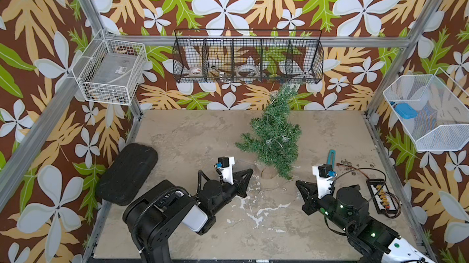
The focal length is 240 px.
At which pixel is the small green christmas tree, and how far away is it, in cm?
(273, 141), 78.4 cm
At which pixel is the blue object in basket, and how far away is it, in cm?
(404, 109), 88.1 cm
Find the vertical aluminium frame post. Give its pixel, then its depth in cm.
(406, 51), 97.7 cm
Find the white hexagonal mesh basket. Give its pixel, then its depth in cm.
(446, 117), 80.0 cm
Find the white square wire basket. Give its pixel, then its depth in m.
(111, 70), 0.875 m
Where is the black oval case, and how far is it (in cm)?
(122, 180), 91.1 cm
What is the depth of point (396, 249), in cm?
53.4
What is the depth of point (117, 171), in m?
0.946
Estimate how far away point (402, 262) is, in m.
0.514
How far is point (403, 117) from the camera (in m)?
0.863
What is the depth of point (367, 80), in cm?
113.2
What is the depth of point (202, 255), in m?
0.820
